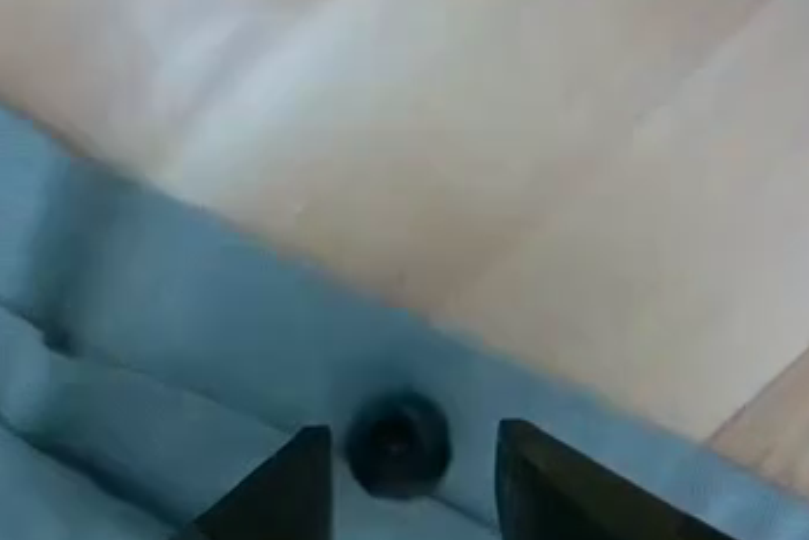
open gripper how much for the small dark berry located at [399, 442] (millimeters)? Tell me briefly.
I'd say 16 mm.
